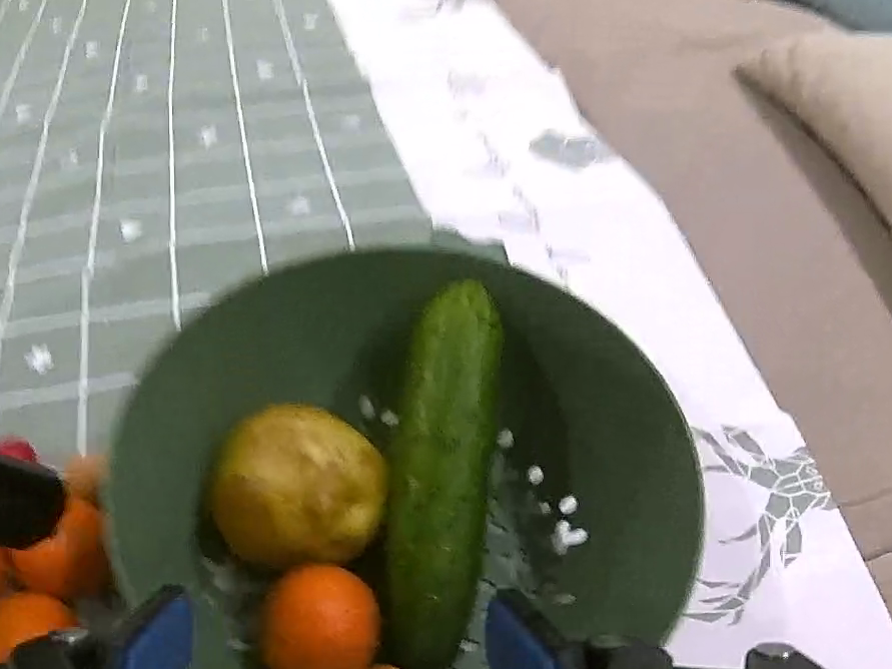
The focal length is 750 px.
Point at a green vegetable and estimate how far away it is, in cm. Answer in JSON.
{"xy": [443, 443], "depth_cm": 26.0}
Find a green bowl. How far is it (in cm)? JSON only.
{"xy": [594, 421], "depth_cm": 28.1}
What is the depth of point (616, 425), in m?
0.271
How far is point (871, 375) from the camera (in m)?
0.363
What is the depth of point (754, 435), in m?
0.332
